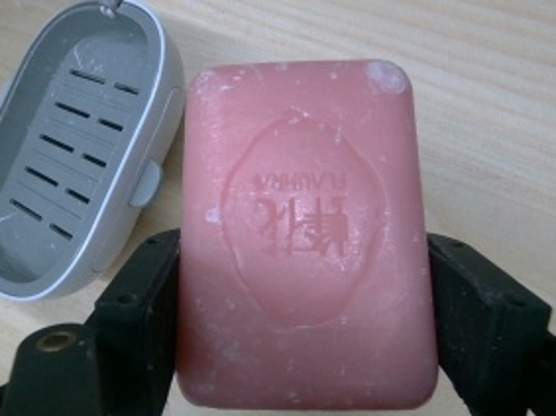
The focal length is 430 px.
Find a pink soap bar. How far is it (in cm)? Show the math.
Position in the image: (307, 314)
Edges: (307, 63), (307, 409)
Apparent size = 409 - 63 = 346 px
True size ≈ 6.9 cm
Distance from the camera = focal length × true size / apparent size = 430 × 6.9 / 346 = 8.6 cm
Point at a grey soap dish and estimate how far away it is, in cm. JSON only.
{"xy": [32, 173], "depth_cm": 19.0}
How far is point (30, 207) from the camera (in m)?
0.187
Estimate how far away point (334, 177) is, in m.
0.084
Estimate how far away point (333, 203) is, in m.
0.083
